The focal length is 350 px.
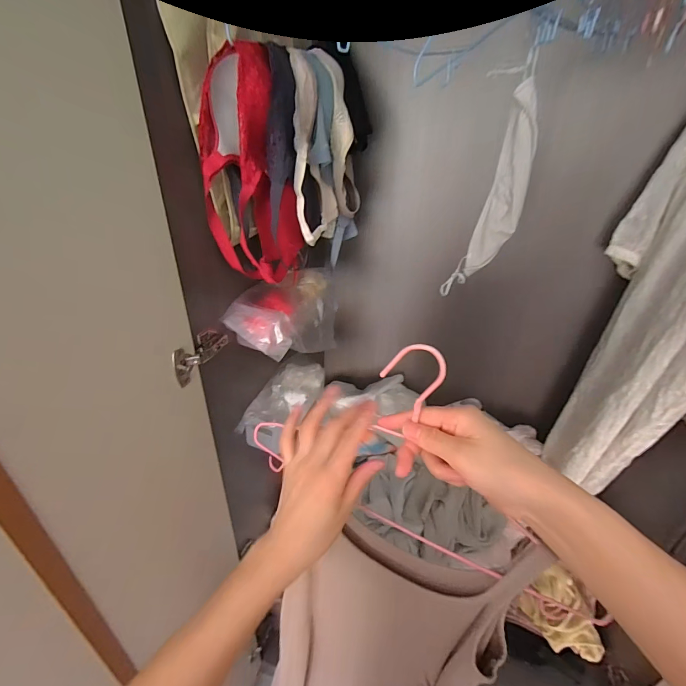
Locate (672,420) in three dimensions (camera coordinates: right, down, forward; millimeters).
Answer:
(562, 131, 599)

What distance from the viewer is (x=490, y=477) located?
0.275 meters

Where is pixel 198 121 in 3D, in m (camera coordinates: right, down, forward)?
(-0.186, -0.285, 0.451)

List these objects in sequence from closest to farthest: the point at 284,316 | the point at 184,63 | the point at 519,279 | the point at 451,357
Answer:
the point at 184,63 → the point at 284,316 → the point at 519,279 → the point at 451,357

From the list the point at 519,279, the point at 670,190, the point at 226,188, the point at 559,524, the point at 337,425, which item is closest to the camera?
the point at 559,524

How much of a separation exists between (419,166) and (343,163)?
1.081ft

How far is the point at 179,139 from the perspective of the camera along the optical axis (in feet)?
1.451

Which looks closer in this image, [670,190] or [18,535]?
[18,535]

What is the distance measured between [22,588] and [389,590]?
0.722m

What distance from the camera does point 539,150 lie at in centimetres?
82.7

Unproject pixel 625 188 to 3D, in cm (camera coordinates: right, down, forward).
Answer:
(61.5, -33.6, 76.4)

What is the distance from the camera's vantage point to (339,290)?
1087 mm

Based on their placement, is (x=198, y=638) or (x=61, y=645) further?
(x=61, y=645)

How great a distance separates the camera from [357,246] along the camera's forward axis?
1031 millimetres

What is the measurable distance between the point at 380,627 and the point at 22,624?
702 mm

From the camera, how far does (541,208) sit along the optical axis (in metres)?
0.876

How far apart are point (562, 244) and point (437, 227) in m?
0.309

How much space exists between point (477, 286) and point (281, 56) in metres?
0.740

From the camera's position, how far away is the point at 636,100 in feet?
2.266

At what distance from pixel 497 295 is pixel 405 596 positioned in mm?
810

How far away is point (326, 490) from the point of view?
1.044ft

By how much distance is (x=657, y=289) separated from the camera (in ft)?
2.163

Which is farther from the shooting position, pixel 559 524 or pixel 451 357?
pixel 451 357
